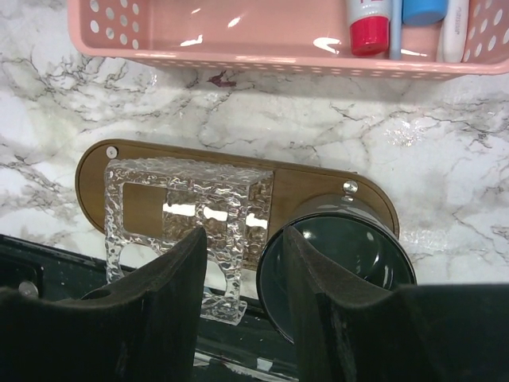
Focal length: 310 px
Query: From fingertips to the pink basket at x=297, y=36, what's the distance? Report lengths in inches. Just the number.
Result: 7.7
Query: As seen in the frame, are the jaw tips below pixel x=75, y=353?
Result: no
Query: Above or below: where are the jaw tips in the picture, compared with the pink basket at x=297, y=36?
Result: below
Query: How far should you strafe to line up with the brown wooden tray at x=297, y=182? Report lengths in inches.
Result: right: 1.6
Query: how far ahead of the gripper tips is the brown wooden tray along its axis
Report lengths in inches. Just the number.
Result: 3.7
